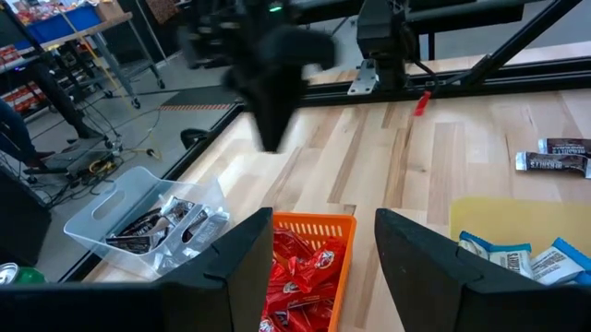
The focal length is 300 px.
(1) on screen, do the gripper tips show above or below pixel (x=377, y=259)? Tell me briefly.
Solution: The gripper tips appear above pixel (x=377, y=259) in the image.
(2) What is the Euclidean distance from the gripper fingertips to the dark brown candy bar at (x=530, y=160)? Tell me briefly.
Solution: Looks like 37.1 centimetres.
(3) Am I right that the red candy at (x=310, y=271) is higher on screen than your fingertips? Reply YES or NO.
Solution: NO.
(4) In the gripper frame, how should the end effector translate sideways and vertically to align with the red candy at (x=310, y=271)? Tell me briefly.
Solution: The gripper should go 0.1 centimetres right and 13.2 centimetres down.
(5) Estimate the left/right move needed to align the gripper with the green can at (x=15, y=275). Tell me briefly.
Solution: 28.0 centimetres left, approximately.
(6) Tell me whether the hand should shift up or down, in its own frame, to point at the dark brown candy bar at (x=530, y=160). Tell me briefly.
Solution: Move down.
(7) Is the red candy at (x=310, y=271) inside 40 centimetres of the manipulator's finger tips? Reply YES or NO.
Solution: YES
